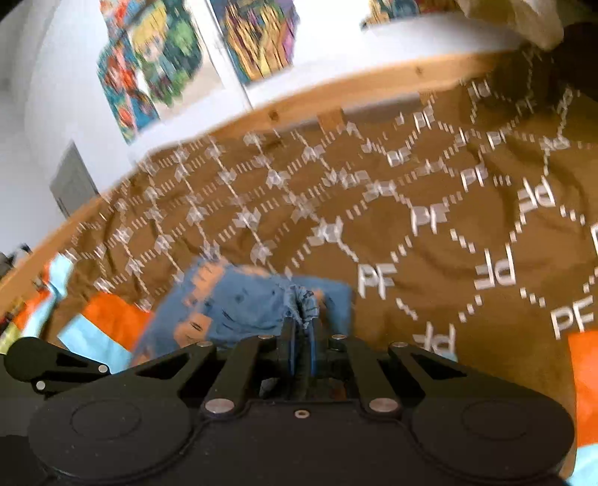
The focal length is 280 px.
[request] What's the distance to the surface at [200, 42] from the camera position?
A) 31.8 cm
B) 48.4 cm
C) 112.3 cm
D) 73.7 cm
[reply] B
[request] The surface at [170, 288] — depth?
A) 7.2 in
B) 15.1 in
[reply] B
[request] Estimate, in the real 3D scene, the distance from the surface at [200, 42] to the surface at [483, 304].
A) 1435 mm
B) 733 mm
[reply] B
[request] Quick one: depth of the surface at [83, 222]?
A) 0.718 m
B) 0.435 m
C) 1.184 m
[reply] B
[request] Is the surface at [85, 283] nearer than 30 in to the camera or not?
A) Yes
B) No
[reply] A
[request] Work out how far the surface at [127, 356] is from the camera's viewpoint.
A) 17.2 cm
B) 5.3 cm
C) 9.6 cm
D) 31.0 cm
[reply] D
